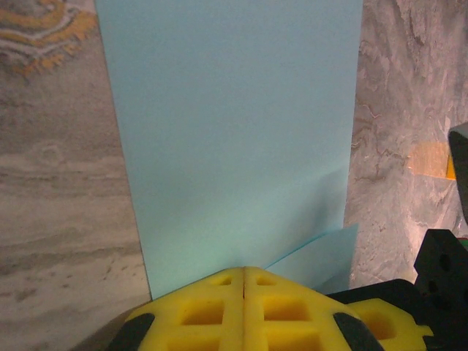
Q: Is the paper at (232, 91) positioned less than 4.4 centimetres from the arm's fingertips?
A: No
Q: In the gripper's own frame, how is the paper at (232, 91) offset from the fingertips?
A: 0.3 centimetres to the left, 5.9 centimetres up, 1.1 centimetres forward
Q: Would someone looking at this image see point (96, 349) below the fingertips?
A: Yes
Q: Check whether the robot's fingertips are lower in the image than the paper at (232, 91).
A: Yes
